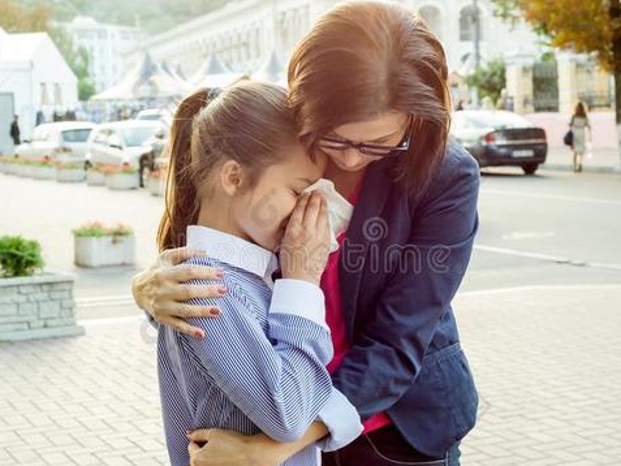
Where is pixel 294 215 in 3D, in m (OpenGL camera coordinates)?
(-0.03, 0.03, -2.11)

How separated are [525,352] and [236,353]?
6389mm

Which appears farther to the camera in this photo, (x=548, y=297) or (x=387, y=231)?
(x=548, y=297)

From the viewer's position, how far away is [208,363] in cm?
203

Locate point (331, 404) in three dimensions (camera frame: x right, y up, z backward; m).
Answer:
(0.04, -0.29, -2.12)

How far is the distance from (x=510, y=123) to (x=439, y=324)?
2520 cm

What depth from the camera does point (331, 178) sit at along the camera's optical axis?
2255 mm

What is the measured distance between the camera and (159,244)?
2423 mm

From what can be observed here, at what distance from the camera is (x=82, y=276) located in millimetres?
13160

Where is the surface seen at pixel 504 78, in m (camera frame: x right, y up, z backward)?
(7.46, 5.93, -48.32)

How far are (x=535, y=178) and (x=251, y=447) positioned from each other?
24.0 metres

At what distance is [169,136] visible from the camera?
7.63 feet

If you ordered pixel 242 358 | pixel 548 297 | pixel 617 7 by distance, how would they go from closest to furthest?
pixel 242 358 < pixel 548 297 < pixel 617 7

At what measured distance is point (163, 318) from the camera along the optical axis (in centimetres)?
212

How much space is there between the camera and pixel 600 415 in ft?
21.2

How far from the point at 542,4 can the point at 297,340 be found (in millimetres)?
26531

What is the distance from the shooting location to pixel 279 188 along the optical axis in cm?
211

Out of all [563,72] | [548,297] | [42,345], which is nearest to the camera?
[42,345]

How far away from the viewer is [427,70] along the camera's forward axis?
2128 mm

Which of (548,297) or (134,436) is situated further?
(548,297)

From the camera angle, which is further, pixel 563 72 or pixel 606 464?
pixel 563 72

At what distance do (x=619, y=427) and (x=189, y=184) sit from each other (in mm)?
4481

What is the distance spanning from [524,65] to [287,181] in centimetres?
4141
